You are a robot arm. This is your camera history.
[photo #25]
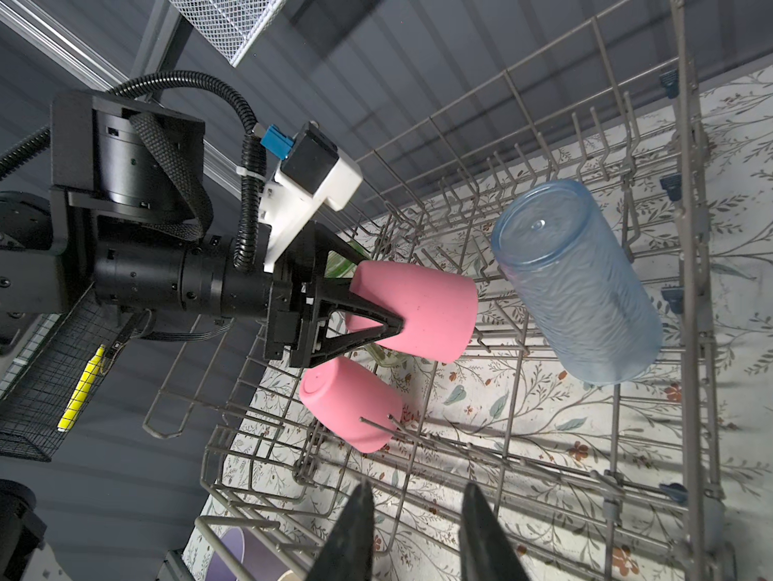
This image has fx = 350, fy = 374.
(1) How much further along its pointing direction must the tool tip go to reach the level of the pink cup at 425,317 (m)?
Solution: Approximately 0.194m.
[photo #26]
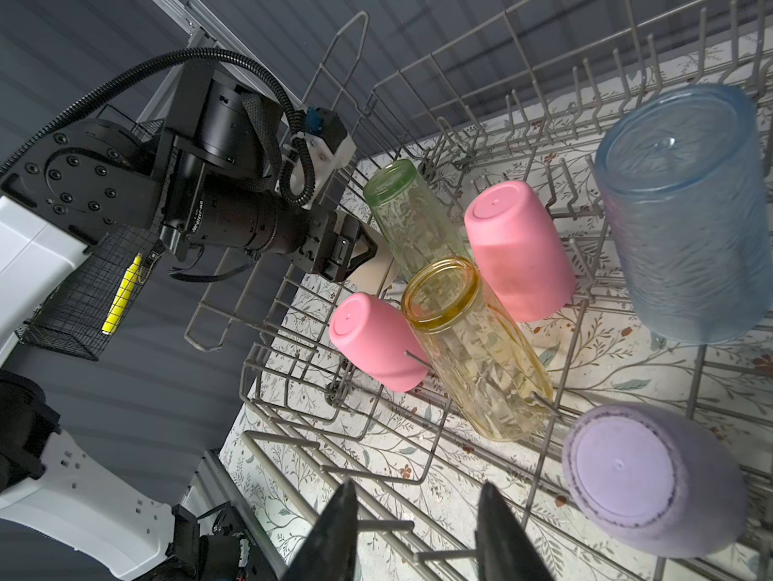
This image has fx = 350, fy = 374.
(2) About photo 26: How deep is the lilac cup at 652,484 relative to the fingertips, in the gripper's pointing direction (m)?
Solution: The lilac cup at 652,484 is 0.037m ahead.
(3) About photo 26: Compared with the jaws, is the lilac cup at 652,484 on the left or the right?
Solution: I'd say right.
